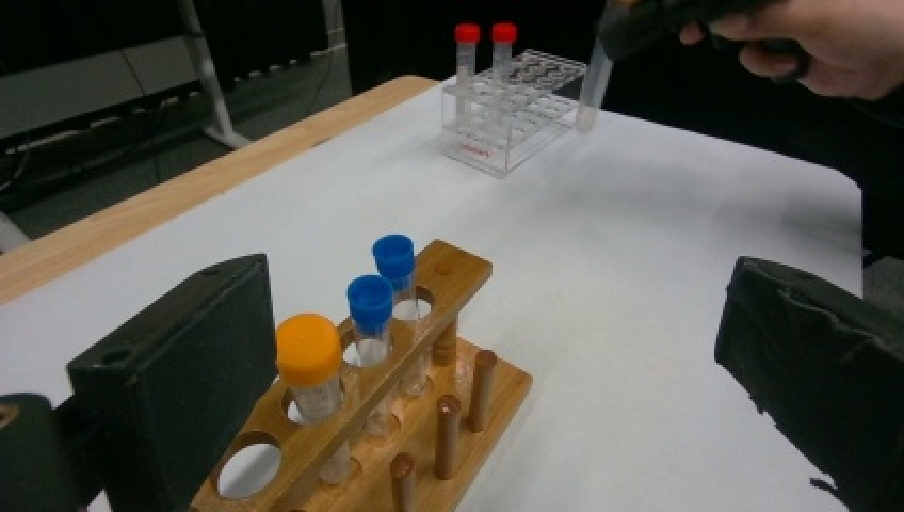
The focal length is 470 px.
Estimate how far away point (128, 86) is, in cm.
149.5
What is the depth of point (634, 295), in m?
0.34
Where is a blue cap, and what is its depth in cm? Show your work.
Pixel: (367, 293)
Endpoints: (369, 276), (369, 327)
Size in pixels = 327 - 276 = 51 px
True size ≈ 1.8 cm
Depth = focal length · true size / size in pixels = 470 · 1.8 / 51 = 16.6 cm
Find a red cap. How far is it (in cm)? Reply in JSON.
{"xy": [504, 28], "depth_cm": 41.5}
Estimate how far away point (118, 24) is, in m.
1.69
